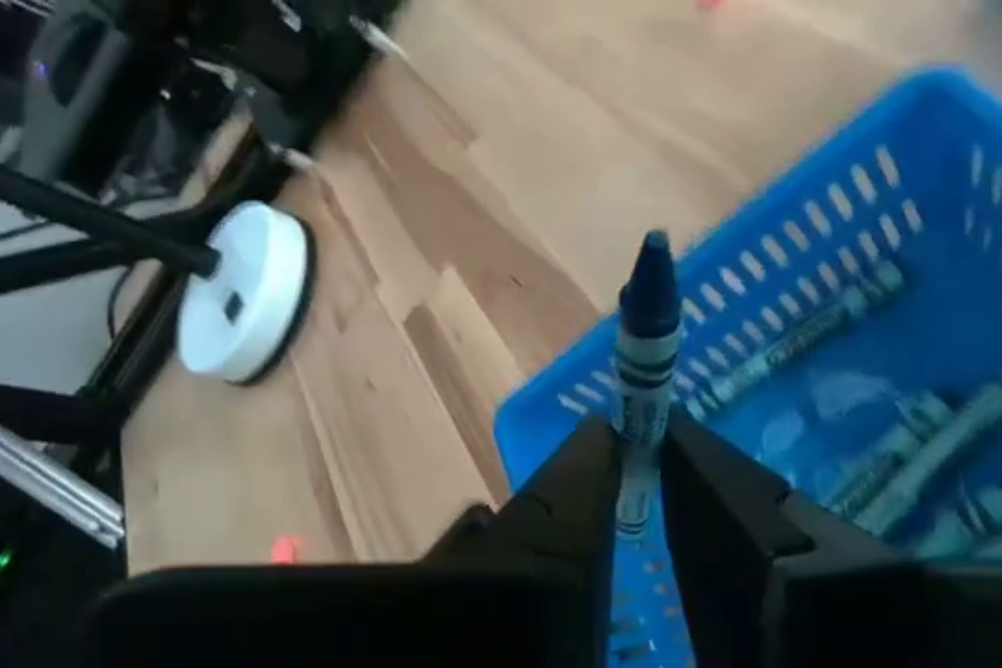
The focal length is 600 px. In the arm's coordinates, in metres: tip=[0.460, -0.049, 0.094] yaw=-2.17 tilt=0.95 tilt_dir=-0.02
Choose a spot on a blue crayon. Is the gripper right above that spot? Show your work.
Blue crayon: pixel (642, 344)
Going straight down, the gripper lands at: (818, 491)
Error right in the image: about 0.017 m, after correcting for the viewing angle (in raw pixels, the point is left of the landing spot)
Error up in the image: about 0.005 m
Image right, in the arm's axes = (cos(yaw), sin(yaw)) = (cos(-2.17), sin(-2.17)) = (-0.564, -0.826)
Image up, in the arm's axes = (-sin(yaw), cos(yaw)) = (0.826, -0.564)
Move = error right * image right + error up * image up = 0.017 * (-0.564, -0.826) + 0.005 * (0.826, -0.564) = (-0.005, -0.017) m
Goal = tip + move = (0.460, -0.049) + (-0.005, -0.017) = (0.455, -0.066) m
Distance to move = sqrt((-0.005)^2 + (-0.017)^2) = 0.018 m
Lined up (within 0.02 m)? 0.018 < 0.02, so yes
